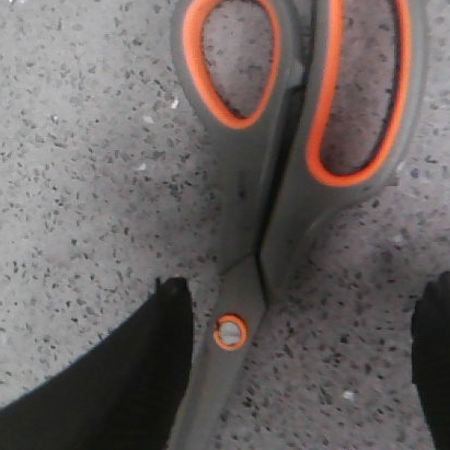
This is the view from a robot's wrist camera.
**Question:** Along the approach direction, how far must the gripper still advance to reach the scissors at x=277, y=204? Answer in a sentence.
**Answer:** Only counting the approach direction, the scissors at x=277, y=204 is forward of the fingertip plane by 49 mm.

